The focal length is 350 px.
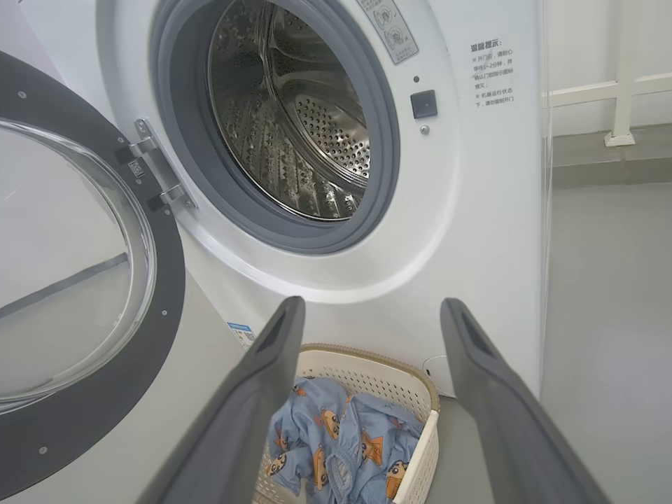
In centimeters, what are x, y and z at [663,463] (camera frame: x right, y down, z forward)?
(41.4, 26.7, 37.0)

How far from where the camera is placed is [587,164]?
0.938 metres

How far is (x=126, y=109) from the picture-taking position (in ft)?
1.663

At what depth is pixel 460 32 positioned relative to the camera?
0.259 meters

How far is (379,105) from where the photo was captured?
0.337 metres

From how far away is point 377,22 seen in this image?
0.302 meters

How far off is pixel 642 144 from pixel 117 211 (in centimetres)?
126.8

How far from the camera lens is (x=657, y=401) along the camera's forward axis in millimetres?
433

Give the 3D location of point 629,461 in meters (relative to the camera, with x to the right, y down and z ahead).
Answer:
(0.380, 0.271, 0.387)

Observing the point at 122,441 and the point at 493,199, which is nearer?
the point at 493,199

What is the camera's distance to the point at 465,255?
0.363m

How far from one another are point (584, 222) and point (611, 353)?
0.434 meters

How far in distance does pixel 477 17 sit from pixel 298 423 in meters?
0.511

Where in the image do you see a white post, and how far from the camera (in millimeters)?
(624,84), 895 millimeters

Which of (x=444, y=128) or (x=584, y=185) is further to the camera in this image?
(x=584, y=185)

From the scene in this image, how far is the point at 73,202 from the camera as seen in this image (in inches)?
18.21

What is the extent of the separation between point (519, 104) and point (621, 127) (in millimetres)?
990

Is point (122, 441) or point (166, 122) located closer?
point (166, 122)
